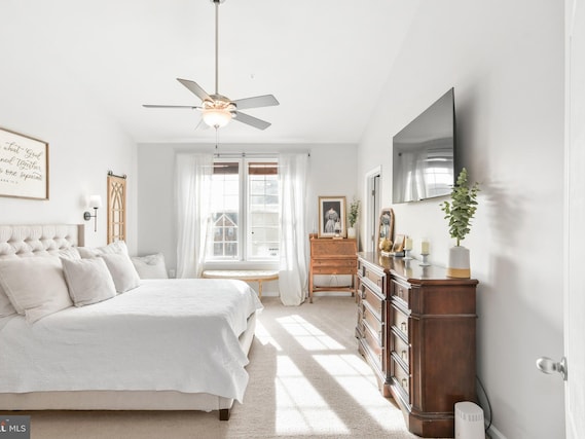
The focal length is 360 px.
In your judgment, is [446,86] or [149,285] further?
[149,285]

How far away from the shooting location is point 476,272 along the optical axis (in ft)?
7.36

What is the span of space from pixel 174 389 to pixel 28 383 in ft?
3.08

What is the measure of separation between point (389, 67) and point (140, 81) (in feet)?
9.50

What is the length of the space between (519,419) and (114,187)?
5.10m

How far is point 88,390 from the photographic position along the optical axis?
7.48 feet

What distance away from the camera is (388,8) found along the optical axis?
315cm

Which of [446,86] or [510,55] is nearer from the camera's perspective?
[510,55]

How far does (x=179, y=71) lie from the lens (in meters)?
4.01

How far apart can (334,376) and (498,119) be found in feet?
7.38

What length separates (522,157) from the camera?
1797 mm

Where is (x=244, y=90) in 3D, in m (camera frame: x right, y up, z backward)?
(-0.60, 1.58, -4.36)

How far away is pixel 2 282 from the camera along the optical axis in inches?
93.1

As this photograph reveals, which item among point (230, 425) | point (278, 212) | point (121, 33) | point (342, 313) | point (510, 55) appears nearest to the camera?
point (510, 55)

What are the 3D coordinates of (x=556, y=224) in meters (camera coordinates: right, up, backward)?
(1.15, -0.02, -1.56)

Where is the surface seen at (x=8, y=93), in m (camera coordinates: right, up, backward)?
(-2.44, 1.09, -3.02)

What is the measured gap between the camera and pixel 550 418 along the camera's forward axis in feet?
5.22

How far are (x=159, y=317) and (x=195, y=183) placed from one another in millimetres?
3675

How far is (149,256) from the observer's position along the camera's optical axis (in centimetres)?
548

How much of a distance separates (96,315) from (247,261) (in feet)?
11.8

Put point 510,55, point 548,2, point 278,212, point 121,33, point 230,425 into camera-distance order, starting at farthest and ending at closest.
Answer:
point 278,212, point 121,33, point 230,425, point 510,55, point 548,2

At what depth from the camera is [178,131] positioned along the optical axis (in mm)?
5504

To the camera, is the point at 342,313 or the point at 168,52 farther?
the point at 342,313
